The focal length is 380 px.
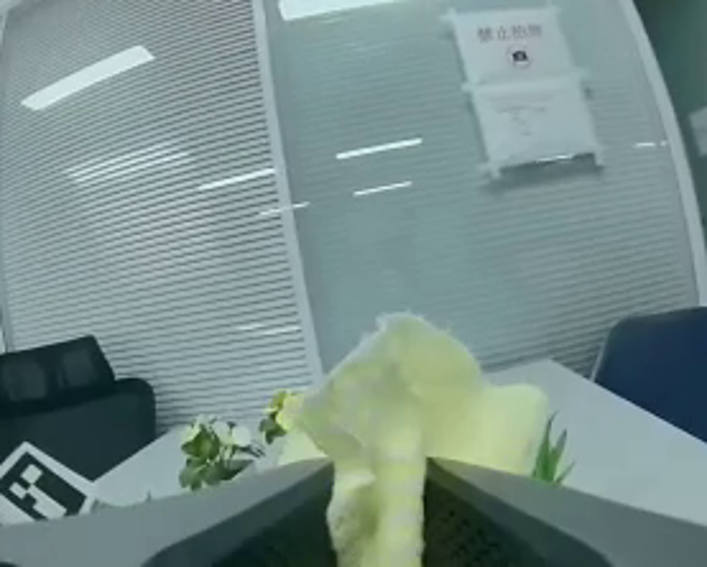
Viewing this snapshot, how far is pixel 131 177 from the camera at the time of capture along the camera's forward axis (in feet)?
3.433

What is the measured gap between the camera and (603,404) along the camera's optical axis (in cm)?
56.9

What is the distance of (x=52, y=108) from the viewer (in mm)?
1084

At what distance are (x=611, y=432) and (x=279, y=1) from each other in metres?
1.348

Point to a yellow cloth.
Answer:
(379, 486)

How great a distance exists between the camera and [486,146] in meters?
0.942

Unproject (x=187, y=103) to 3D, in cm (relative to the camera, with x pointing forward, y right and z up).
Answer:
(102.8, -49.5, 52.4)

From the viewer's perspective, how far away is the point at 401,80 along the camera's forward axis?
97.4 cm

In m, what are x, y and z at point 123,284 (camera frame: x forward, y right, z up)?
(1.049, -0.674, -0.008)

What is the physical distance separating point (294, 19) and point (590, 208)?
3.330ft

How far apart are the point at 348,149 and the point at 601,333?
33.49 inches

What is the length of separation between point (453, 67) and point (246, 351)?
3.156ft

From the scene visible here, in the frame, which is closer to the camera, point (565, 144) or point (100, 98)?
point (565, 144)

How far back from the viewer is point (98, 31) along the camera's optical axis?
3.504ft

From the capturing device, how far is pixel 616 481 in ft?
1.211

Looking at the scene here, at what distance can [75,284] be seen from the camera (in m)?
1.069

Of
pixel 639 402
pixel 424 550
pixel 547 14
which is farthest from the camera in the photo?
pixel 547 14

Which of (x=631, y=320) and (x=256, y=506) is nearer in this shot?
(x=256, y=506)
